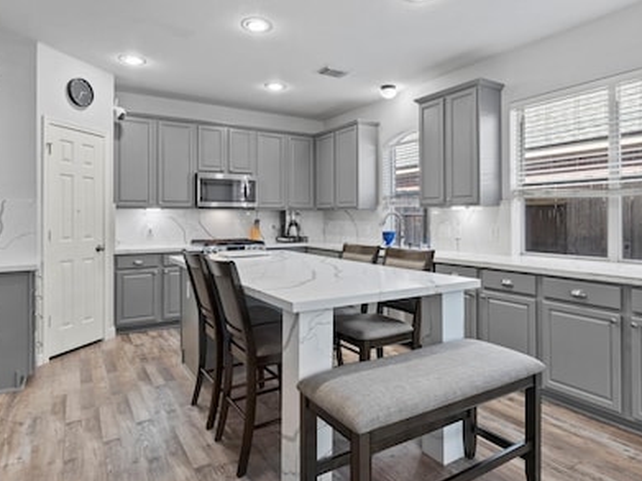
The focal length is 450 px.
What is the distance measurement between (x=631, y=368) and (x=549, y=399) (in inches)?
25.6

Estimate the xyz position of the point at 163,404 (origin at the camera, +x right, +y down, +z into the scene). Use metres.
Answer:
(-1.01, 1.06, 3.01)

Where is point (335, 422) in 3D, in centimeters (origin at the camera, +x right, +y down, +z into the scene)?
(6, 63, 159)

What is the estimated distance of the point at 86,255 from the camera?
4.35 metres

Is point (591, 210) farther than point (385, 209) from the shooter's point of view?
No

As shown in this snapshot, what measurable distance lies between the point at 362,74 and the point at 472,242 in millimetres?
1950

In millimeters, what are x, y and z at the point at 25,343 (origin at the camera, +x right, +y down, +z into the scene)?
(-2106, 731, 3351)

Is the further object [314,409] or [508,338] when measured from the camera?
[508,338]

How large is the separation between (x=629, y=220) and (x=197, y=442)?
308cm

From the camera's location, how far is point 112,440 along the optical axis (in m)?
2.56

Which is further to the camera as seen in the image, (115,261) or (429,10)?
(115,261)

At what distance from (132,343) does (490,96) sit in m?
4.01

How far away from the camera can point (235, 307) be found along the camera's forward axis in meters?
2.14

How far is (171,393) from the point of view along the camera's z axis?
3.19m

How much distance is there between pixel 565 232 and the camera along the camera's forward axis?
337 cm

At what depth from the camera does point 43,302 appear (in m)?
3.91

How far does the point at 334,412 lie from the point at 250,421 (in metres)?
0.76

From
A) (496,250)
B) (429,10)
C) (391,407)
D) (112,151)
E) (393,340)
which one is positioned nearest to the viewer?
(391,407)

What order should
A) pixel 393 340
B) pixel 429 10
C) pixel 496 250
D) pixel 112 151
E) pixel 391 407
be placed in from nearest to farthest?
pixel 391 407 < pixel 393 340 < pixel 429 10 < pixel 496 250 < pixel 112 151

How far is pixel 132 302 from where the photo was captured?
478cm

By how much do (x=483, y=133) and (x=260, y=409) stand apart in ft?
8.96

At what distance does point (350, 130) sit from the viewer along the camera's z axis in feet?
17.4

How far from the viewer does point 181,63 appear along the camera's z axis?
411 cm
